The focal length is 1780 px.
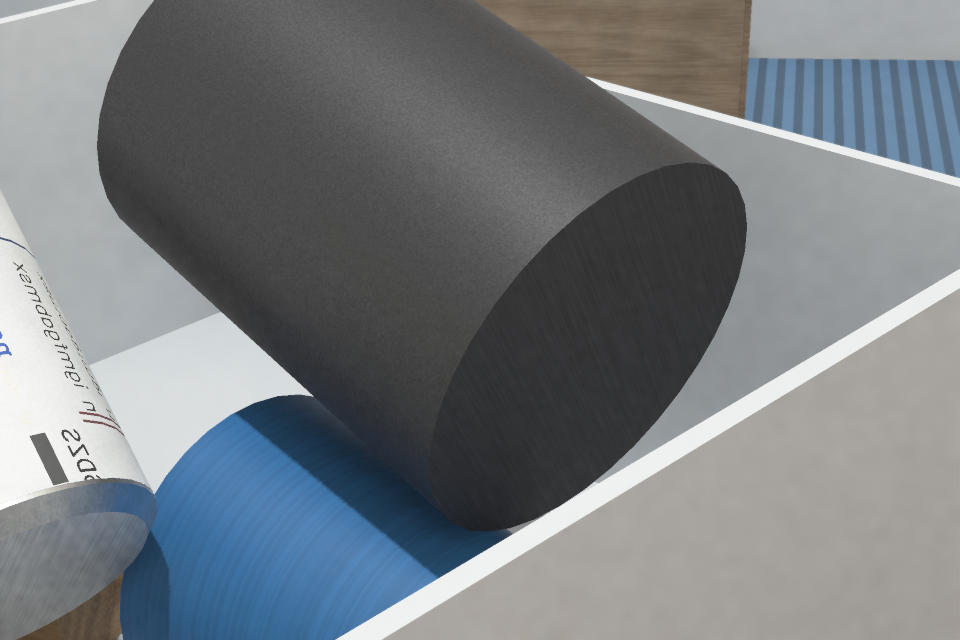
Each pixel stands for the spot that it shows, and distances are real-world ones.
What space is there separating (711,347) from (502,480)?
12.2 centimetres

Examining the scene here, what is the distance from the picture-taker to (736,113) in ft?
7.049

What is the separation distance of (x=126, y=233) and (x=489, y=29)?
0.795 feet

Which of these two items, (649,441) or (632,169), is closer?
(632,169)

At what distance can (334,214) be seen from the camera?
334mm

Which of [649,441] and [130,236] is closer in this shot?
[649,441]

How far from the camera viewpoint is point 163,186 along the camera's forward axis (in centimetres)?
36.5

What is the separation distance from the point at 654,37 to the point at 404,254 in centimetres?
183.1

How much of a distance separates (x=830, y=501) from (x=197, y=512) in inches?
5.12

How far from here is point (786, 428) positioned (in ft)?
1.017

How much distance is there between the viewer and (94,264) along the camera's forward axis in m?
0.563

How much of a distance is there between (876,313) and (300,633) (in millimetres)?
159

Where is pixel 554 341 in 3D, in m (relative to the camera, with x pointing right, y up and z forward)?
(0.014, -0.004, 0.336)

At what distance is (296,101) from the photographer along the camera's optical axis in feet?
1.130

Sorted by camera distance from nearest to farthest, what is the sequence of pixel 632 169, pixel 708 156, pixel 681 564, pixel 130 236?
pixel 681 564 → pixel 632 169 → pixel 708 156 → pixel 130 236

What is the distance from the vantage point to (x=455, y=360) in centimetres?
31.7

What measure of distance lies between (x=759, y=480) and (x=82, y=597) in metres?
0.149

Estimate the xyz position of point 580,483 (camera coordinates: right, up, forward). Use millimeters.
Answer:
(21, -35, 379)

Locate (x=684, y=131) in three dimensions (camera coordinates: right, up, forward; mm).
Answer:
(51, 47, 442)

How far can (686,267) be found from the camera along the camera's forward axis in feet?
1.169

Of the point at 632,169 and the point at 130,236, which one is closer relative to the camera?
the point at 632,169

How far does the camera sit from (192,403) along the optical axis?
0.550 m

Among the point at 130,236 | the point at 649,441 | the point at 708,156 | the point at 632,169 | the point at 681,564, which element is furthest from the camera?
the point at 130,236
